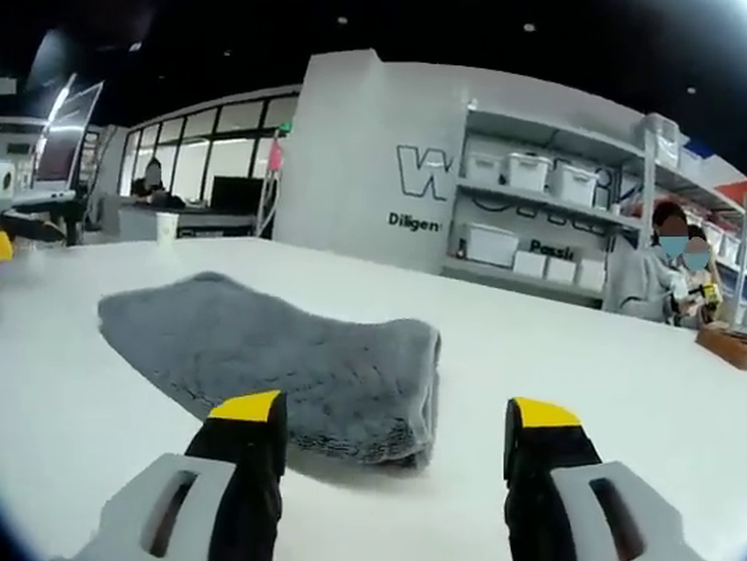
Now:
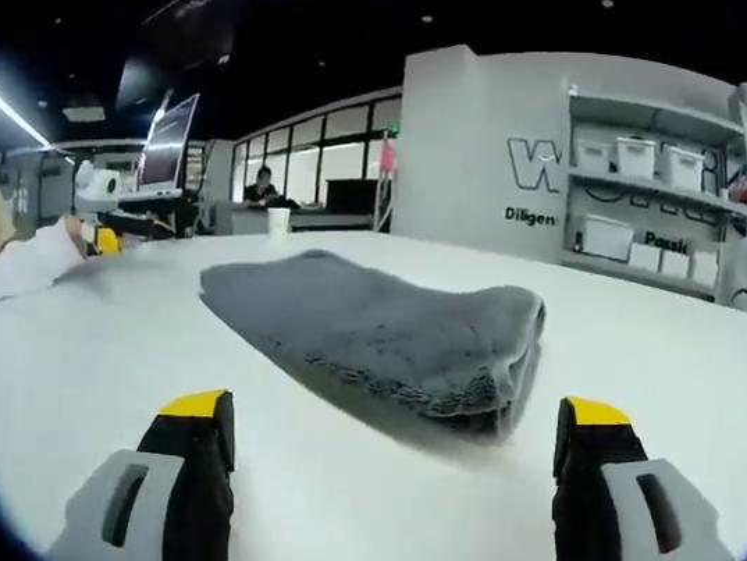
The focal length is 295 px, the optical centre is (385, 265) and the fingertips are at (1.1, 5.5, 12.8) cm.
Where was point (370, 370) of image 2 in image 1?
[294, 425]
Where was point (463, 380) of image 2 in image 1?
[383, 430]
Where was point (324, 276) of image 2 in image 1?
[219, 304]
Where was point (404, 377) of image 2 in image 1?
[328, 431]
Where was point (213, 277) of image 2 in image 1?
[110, 307]
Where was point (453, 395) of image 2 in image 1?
[377, 445]
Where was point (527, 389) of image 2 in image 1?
[434, 421]
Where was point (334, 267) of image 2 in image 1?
[228, 293]
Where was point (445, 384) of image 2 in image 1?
[366, 434]
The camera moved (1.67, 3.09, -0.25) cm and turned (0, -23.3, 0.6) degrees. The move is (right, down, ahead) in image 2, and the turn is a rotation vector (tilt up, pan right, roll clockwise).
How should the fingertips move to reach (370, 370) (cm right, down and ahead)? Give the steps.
Same point in image 1: (294, 425)
Lens distortion: too large to triangulate
Depth ≈ 15.6 cm
Right of the camera ≈ -0.8 cm
Down from the camera ≈ 5.8 cm
From the fingertips = (right, down, depth) - fingertips = (-0.8, 5.8, 15.6) - (1.1, 5.5, 12.8) = (-1.9, 0.3, 2.8) cm
Is that point where the fingertips would close? no
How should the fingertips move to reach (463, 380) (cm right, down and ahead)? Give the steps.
Same point in image 1: (383, 430)
Lens distortion: too large to triangulate
Depth ≈ 13.3 cm
Right of the camera ≈ 3.8 cm
Down from the camera ≈ 5.6 cm
From the fingertips = (right, down, depth) - fingertips = (3.8, 5.6, 13.3) - (1.1, 5.5, 12.8) = (2.7, 0.1, 0.5) cm
Is that point where the fingertips would close? maybe
